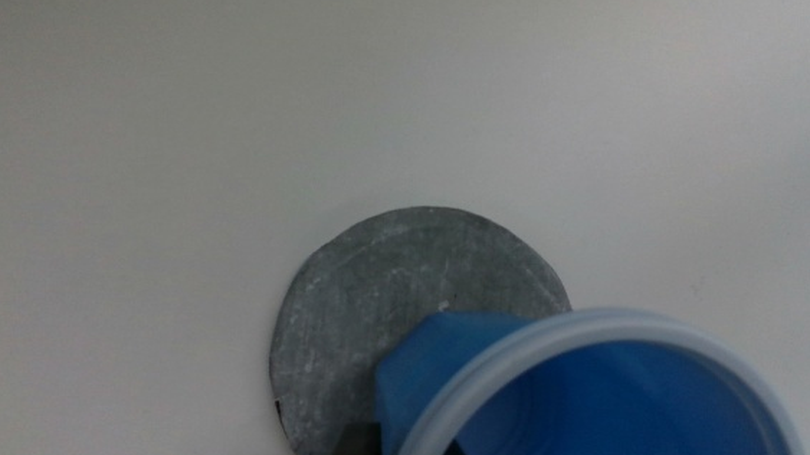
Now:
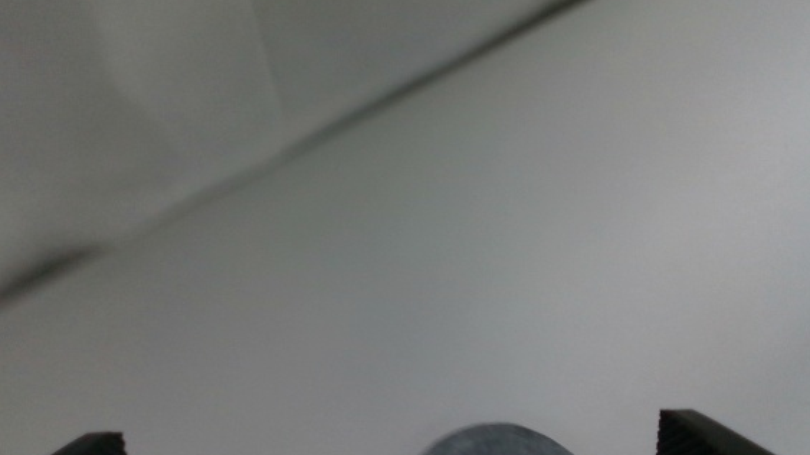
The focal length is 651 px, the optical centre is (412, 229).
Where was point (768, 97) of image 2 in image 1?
out of view
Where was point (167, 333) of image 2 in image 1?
out of view
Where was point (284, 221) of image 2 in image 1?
out of view
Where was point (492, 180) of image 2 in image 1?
out of view
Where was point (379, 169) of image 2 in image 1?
out of view
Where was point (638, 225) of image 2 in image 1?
out of view
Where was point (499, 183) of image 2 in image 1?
out of view
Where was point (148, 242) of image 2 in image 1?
out of view
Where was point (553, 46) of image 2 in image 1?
out of view
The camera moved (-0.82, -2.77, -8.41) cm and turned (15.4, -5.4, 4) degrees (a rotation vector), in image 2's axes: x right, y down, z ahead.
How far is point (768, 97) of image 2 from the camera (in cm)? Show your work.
In image 1: out of view, so can't triangulate
Estimated depth ≈ 30.0 cm
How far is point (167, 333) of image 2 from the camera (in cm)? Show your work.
In image 1: out of view, so can't triangulate
Estimated depth ≈ 28.1 cm
